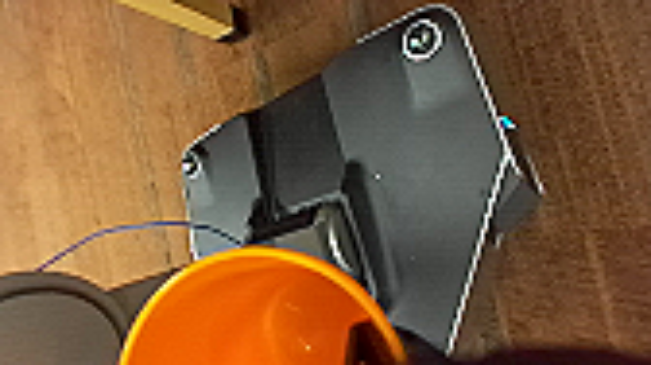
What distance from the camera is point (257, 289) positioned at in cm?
15.7

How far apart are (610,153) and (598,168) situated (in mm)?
32

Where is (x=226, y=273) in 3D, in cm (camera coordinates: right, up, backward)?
(-3.9, -3.6, -13.9)

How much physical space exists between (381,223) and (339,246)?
0.263 feet

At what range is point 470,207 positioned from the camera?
0.46 meters

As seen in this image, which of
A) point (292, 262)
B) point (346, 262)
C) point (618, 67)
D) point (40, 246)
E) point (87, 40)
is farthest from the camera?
point (40, 246)

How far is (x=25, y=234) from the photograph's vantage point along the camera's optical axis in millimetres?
1964

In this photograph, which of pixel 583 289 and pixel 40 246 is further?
pixel 40 246

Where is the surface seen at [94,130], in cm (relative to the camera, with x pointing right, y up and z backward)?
(-98.0, 22.5, -149.0)

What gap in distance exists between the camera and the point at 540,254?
2.265 feet

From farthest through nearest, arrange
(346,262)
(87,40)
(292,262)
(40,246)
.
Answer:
1. (40,246)
2. (87,40)
3. (346,262)
4. (292,262)

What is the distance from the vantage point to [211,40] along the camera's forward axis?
1089 millimetres

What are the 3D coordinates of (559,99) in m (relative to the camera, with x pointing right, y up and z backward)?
(0.438, 0.156, -0.649)

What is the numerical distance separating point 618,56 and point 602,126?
0.12 m

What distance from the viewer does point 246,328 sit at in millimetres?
160

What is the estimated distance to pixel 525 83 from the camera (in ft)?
2.21

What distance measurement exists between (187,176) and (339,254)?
45.0 cm

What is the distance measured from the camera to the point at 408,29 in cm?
50.3

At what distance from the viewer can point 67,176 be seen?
1648 mm

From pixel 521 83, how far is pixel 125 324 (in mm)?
737

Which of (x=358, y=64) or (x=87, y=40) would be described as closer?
(x=358, y=64)

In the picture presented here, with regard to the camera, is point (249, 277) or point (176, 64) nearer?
point (249, 277)

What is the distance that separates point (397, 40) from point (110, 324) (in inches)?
19.17
